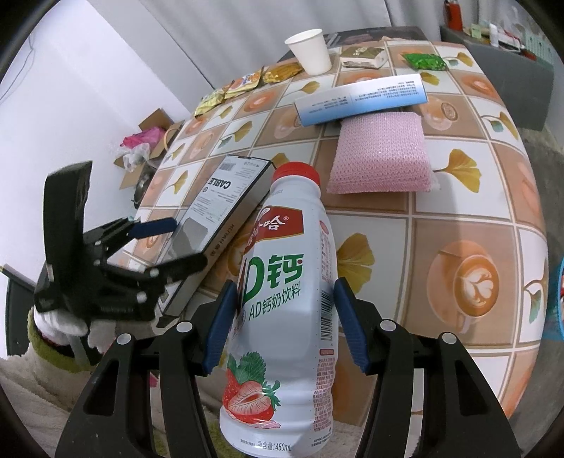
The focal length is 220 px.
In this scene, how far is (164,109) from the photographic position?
0.994 meters

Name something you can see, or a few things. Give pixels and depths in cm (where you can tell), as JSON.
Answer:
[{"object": "blue-white carton", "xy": [360, 99], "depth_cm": 16.6}, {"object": "white paper cup", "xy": [310, 51], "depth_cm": 28.2}, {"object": "green packet", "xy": [423, 62]}, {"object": "cable box", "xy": [219, 197]}, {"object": "white AD milk drink bottle", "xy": [286, 292], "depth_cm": 9.8}, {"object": "pink sponge", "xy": [381, 152], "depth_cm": 15.0}]

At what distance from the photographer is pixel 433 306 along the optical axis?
0.117 m

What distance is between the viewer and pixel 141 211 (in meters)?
0.372

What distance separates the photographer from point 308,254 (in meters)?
0.109

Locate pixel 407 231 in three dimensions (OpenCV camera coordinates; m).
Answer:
(0.092, 0.002, 0.148)

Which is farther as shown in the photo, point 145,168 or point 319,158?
point 145,168

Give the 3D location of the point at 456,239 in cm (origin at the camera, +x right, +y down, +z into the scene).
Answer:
(12.8, 0.7, 12.7)

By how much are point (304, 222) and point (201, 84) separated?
141.5cm

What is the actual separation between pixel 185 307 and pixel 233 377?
0.148 m

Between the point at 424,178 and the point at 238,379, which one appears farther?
the point at 424,178

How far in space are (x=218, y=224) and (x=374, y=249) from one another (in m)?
0.140

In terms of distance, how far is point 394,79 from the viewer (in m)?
0.146

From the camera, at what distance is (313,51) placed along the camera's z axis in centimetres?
28.1

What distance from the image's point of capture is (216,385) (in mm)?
155

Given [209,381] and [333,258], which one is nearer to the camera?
[333,258]

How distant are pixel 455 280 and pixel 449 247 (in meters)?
0.026

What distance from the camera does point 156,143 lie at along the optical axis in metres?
1.008
